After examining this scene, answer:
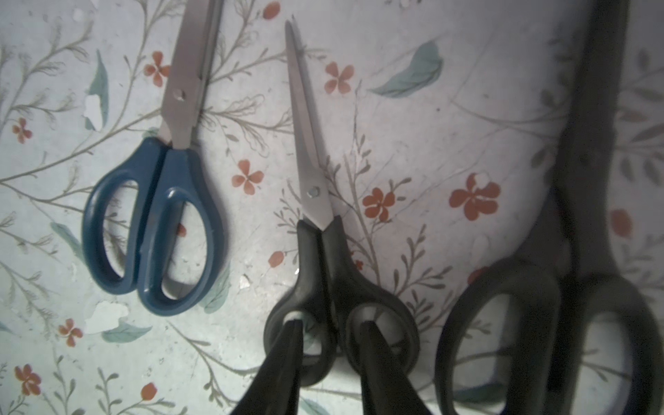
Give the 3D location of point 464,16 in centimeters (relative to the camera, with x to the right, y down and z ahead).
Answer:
(5.0, -6.5, 8.5)

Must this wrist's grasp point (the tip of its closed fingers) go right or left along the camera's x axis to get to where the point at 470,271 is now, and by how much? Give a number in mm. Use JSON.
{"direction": "right", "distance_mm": 55}

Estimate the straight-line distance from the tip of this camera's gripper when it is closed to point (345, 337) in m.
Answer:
0.007

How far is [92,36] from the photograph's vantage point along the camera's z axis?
0.368 ft

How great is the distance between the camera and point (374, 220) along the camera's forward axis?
97 mm

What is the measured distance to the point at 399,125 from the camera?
0.303ft

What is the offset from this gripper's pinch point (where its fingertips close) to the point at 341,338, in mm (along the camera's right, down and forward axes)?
(5, 2, 3)

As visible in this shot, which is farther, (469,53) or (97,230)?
(97,230)

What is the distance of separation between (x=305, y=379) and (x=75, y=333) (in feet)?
0.44

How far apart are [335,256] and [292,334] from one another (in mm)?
31

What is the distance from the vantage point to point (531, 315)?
8.2 centimetres

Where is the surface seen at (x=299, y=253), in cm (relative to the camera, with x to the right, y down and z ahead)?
(-1.2, 1.9, 9.7)

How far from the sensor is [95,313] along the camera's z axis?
125 millimetres

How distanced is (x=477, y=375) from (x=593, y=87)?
105 mm

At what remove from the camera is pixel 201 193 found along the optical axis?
3.99 inches

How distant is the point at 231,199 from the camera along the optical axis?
0.11 m

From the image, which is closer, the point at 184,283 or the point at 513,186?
the point at 513,186

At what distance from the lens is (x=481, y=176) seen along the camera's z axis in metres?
0.09

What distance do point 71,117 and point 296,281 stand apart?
0.454ft

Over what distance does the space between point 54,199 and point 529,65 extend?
0.23 metres

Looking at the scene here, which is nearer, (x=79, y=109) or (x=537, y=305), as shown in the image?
(x=537, y=305)

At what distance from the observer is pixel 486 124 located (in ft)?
0.28

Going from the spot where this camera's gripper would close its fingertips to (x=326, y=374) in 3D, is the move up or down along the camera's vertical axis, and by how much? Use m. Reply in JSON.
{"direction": "down", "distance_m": 0.018}

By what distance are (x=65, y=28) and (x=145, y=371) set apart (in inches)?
6.56

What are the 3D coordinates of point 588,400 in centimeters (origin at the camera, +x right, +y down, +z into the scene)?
(10.0, 7.0, 8.9)
